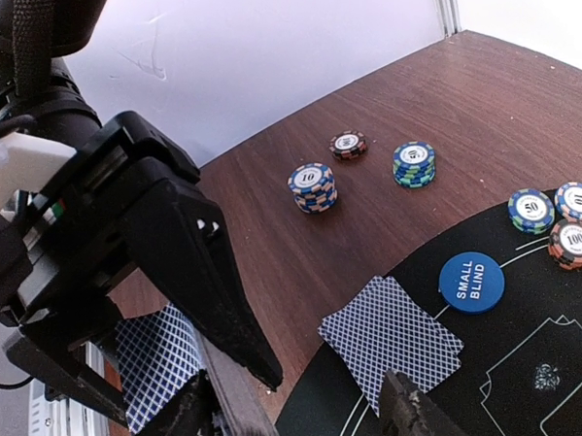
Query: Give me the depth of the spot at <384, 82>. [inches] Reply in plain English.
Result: Close to 17.0 inches.
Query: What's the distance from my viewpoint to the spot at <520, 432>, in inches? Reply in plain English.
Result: Looks like 5.2 inches.
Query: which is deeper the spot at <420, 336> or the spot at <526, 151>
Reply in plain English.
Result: That's the spot at <526, 151>.
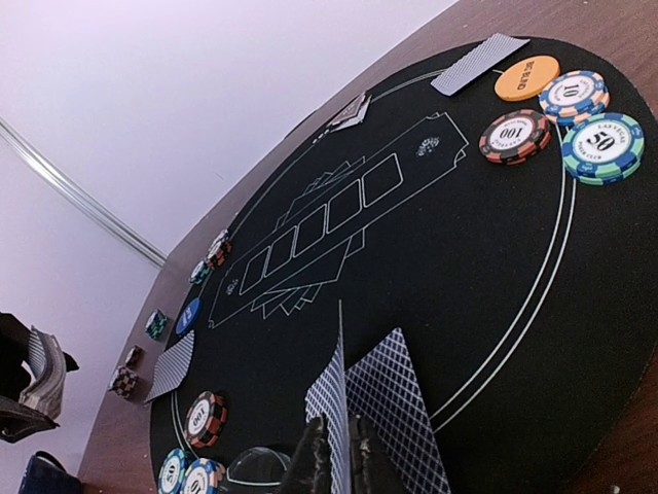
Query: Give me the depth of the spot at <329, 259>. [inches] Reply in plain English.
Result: Close to 9.0 inches.
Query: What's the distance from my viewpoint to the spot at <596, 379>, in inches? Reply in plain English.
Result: Looks like 3.0 inches.
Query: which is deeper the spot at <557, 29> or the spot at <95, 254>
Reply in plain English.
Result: That's the spot at <95, 254>.
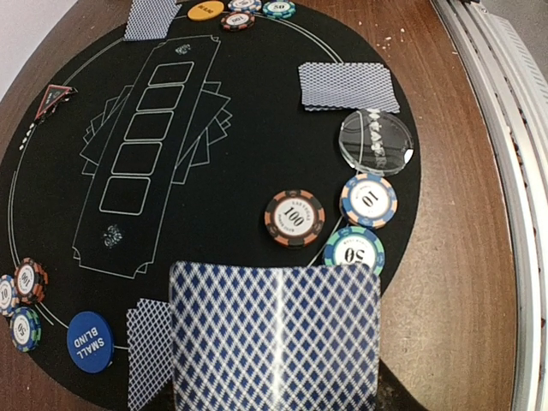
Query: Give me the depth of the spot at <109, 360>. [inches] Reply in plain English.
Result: Close to 6.6 inches.
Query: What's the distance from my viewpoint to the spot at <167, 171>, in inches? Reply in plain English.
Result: Looks like 8.7 inches.
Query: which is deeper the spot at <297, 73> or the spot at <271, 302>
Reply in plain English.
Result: That's the spot at <297, 73>.
